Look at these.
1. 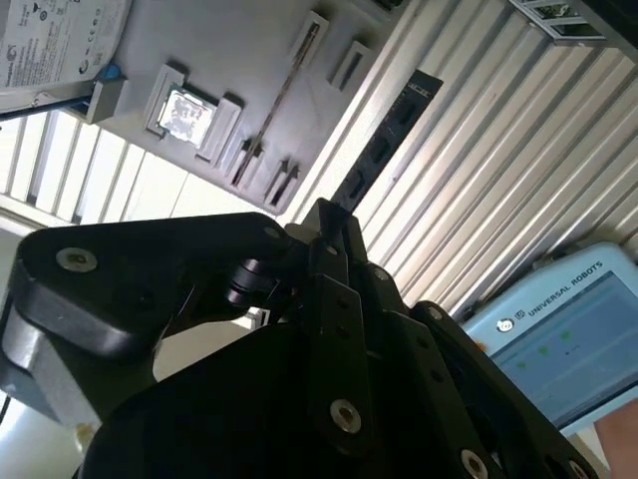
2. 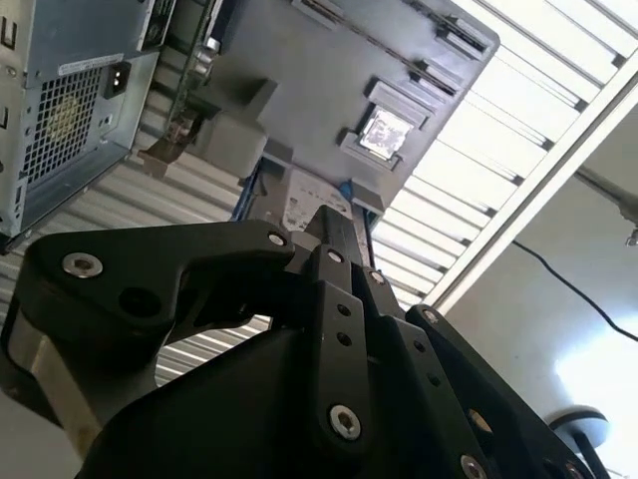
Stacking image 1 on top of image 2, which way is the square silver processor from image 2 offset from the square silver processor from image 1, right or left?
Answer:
right
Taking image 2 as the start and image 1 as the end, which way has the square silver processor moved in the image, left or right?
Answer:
left
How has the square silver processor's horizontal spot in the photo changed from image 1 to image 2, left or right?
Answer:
right
